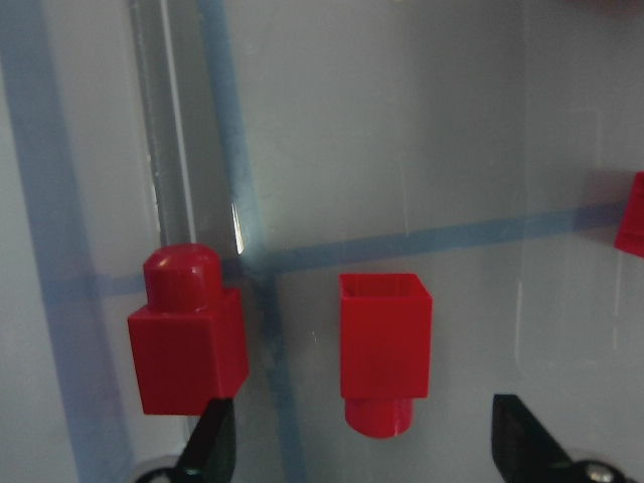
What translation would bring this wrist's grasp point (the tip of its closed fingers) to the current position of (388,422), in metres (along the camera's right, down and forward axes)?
(0.011, 0.007, 0.007)

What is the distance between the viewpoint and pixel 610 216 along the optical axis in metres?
0.191

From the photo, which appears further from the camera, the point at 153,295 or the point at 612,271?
the point at 612,271

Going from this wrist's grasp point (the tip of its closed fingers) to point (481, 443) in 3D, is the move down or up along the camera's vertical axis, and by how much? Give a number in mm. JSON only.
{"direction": "down", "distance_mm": 33}

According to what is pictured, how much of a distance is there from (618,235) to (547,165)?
0.039 metres

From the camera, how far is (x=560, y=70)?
0.587ft

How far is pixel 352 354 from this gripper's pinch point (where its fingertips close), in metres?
0.019

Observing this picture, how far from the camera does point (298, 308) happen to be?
19.7 cm

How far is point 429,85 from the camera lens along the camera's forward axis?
0.179 meters

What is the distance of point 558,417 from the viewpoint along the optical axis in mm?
209

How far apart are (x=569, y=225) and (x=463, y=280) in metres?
0.048

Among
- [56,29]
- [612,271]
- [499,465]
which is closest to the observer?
[499,465]

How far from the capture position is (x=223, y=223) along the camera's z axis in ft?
0.620

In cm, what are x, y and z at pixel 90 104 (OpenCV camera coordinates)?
(-9.1, -5.2, 17.9)

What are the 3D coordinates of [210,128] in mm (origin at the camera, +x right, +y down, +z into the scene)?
(-45, -44, 182)

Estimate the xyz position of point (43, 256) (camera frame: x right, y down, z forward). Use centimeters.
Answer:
(-11.6, 0.6, 19.0)

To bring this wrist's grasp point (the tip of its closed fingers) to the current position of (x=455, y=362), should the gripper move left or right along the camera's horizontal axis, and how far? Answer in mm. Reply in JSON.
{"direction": "right", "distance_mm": 44}

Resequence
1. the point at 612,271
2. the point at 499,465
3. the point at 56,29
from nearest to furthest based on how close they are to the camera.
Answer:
the point at 499,465
the point at 56,29
the point at 612,271

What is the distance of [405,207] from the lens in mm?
189

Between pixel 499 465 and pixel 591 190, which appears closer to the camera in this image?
pixel 499 465

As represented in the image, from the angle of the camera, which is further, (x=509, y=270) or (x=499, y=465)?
(x=509, y=270)

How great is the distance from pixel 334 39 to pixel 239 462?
185 millimetres

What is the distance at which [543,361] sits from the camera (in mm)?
203

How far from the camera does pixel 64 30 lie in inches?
6.82

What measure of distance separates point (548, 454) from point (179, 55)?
0.176 metres

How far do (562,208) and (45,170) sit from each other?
208 millimetres
